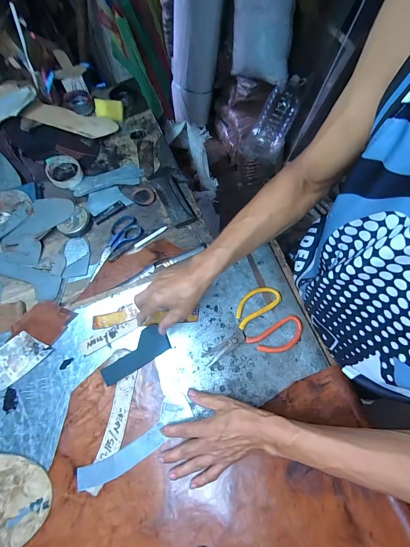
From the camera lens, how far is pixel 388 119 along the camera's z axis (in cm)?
19.7

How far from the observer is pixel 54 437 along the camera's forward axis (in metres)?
0.420

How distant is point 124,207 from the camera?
61.7 centimetres

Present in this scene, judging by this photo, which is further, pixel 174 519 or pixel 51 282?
pixel 51 282

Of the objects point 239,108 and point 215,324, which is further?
point 239,108

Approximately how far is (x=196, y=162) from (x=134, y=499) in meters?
0.935

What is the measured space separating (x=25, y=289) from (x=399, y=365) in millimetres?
673

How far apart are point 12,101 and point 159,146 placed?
0.427 m

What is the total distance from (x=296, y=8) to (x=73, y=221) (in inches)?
66.45

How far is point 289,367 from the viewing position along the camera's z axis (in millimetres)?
437

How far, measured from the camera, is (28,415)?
0.438 m

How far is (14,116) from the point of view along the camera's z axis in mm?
672

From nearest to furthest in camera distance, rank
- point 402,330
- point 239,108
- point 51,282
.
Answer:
point 402,330 < point 51,282 < point 239,108

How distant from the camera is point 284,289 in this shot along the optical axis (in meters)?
0.479

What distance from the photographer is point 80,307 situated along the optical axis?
19.73 inches

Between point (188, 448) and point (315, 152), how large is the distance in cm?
45.4

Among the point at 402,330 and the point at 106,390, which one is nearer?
the point at 402,330

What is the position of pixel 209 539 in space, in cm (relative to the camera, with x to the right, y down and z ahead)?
(0.7, 38.2, 36.1)

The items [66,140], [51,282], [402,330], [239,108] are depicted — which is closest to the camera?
[402,330]

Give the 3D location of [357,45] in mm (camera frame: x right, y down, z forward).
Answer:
(698, -1044, 1150)

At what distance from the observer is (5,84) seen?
0.769 metres

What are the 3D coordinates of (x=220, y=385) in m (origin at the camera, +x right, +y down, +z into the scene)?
(0.027, 0.195, 0.435)

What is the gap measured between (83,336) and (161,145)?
1.808 ft
